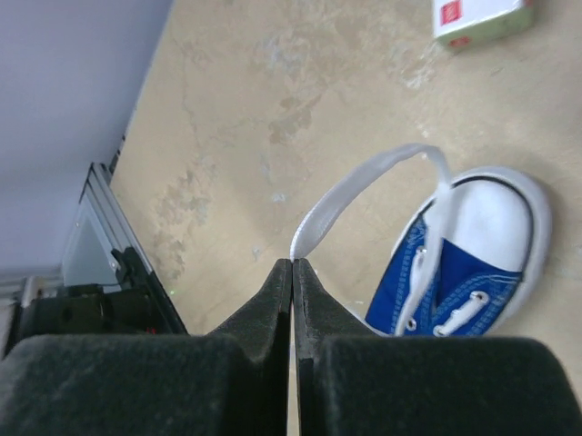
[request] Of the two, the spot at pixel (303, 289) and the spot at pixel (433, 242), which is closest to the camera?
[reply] The spot at pixel (303, 289).
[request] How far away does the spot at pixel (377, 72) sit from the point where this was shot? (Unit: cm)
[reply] 33.4 cm.
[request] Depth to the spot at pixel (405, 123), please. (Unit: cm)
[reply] 31.8 cm.
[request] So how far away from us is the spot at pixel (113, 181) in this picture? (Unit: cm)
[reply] 67.5 cm.
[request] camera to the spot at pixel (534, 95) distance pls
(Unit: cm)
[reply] 25.7 cm.
